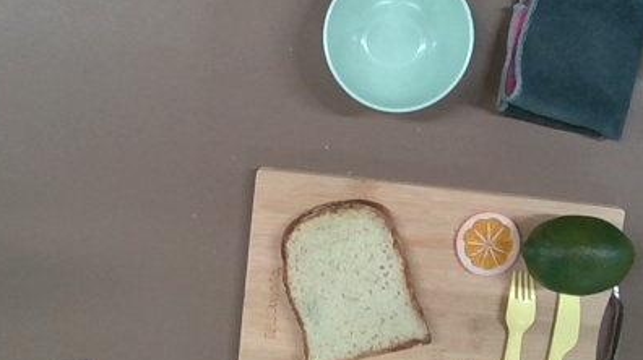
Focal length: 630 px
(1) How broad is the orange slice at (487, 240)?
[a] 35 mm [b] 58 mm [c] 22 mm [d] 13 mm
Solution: [b] 58 mm
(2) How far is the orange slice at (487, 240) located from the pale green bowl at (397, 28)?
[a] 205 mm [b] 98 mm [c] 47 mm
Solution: [a] 205 mm
